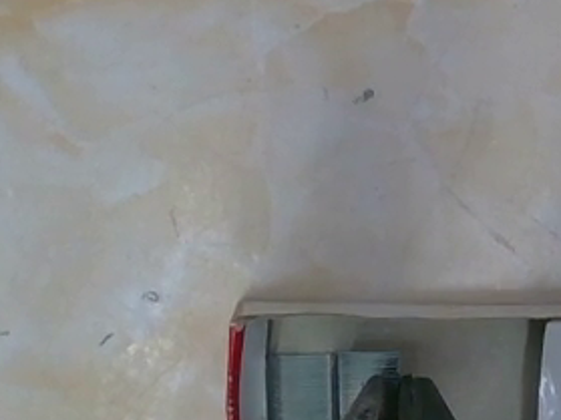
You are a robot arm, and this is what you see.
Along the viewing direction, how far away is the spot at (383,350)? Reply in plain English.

Relative to the camera, the spot at (383,350) sits at a depth of 15.1 centimetres.

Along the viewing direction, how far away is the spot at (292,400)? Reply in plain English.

Relative to the camera, the spot at (292,400) sits at a depth of 15.2 centimetres.

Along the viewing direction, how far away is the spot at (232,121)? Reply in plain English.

Relative to the camera, the spot at (232,121) sits at a depth of 14.8 centimetres.

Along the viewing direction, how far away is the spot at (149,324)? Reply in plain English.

Relative to the camera, the spot at (149,324) sits at a depth of 15.4 centimetres.

